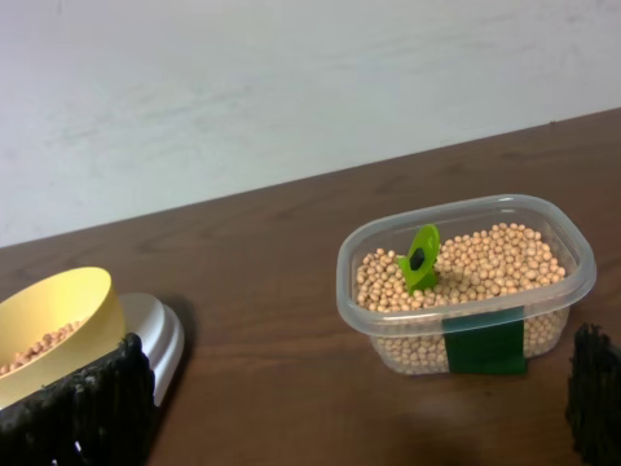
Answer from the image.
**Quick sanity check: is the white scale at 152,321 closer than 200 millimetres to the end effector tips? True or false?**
false

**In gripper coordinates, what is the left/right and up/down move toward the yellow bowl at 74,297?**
240 millimetres to the left, 129 millimetres down

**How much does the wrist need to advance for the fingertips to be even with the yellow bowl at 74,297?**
about 227 millimetres

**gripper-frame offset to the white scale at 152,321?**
171 millimetres to the left, 145 millimetres down, 215 millimetres forward

